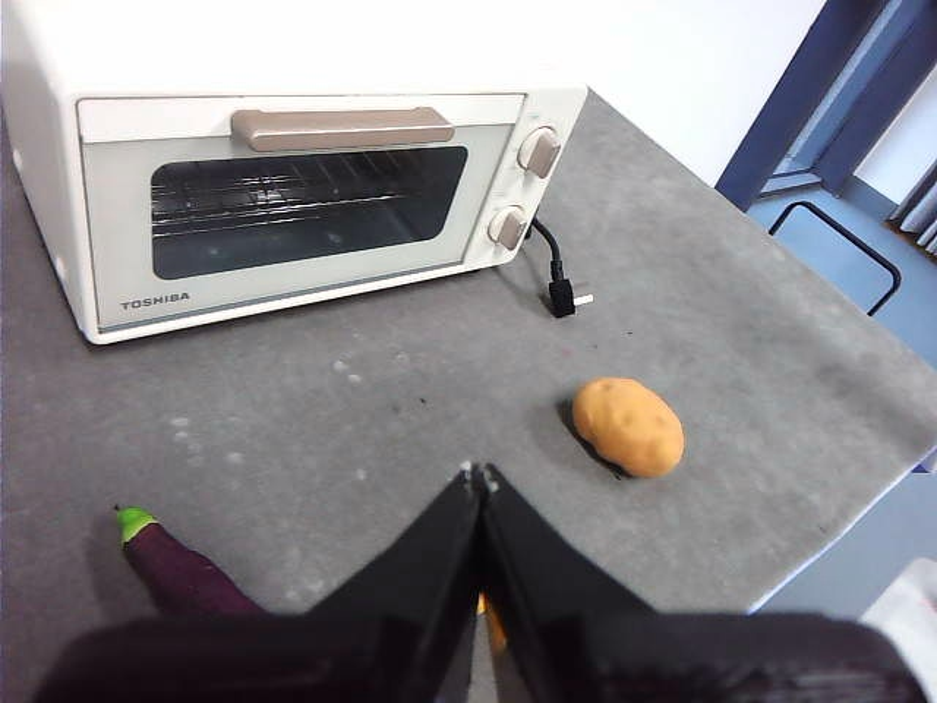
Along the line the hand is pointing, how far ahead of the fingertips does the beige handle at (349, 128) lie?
11.8 inches

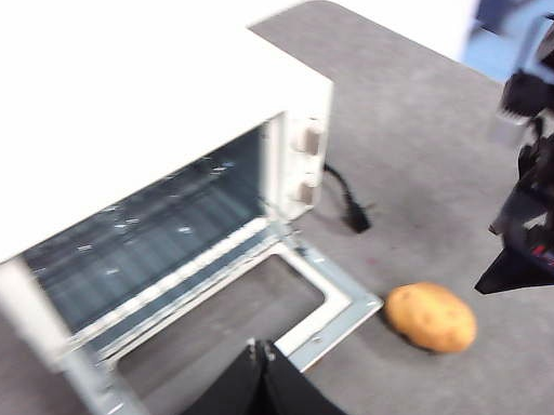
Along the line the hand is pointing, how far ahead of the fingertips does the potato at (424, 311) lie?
13.6 inches

